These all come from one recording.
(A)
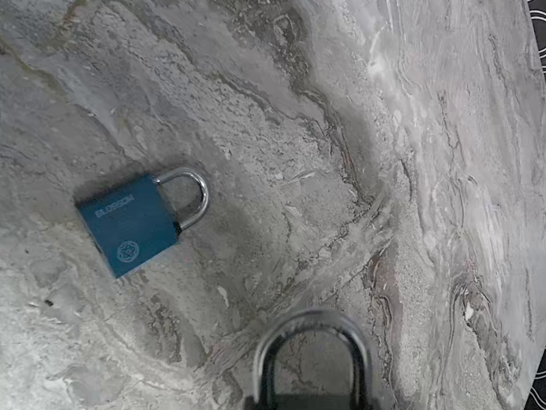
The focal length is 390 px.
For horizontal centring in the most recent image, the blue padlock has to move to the right.
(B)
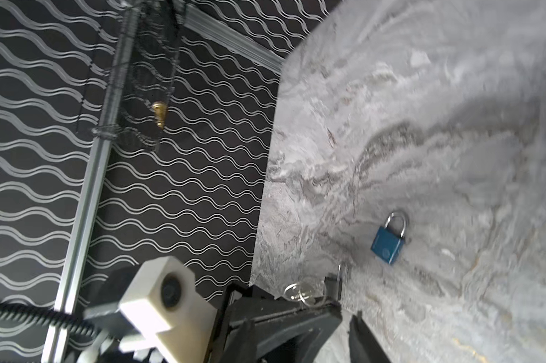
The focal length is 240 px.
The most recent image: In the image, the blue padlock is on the right.
